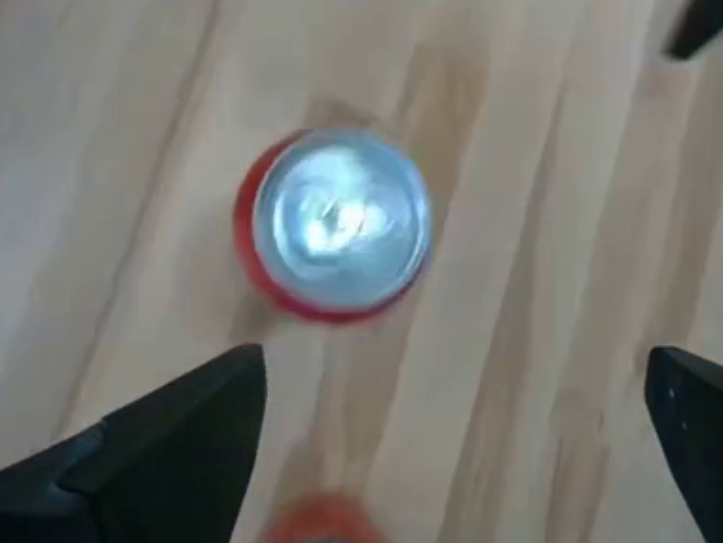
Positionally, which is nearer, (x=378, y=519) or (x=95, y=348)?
(x=95, y=348)

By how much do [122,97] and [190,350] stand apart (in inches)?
4.76

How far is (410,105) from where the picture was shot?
0.323 meters

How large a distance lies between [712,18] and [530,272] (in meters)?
0.187

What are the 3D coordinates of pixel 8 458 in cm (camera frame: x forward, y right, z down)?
(27.2, -15.0, 8.0)

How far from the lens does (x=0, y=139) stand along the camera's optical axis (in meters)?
0.278

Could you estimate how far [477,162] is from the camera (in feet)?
1.083

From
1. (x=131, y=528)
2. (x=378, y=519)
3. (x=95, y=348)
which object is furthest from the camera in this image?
(x=378, y=519)

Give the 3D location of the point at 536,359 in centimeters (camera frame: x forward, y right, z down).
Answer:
(33.2, 9.6, 4.8)

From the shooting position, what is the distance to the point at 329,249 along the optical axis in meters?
0.182

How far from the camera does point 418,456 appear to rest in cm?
31.4

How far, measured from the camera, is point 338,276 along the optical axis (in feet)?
0.599

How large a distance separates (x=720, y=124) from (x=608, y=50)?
0.090 meters

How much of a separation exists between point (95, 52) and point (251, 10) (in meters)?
0.075

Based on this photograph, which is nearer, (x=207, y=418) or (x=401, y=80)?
(x=207, y=418)

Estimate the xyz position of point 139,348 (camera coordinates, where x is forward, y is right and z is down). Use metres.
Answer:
(0.287, -0.100, 0.035)

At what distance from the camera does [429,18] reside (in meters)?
0.328

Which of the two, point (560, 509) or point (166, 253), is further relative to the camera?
point (560, 509)

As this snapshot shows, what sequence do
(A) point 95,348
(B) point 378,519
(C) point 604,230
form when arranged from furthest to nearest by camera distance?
(C) point 604,230 → (B) point 378,519 → (A) point 95,348

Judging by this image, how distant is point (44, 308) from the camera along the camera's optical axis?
0.915 feet

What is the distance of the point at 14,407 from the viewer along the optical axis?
0.274 m

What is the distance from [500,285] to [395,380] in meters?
0.076

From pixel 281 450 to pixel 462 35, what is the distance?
237mm
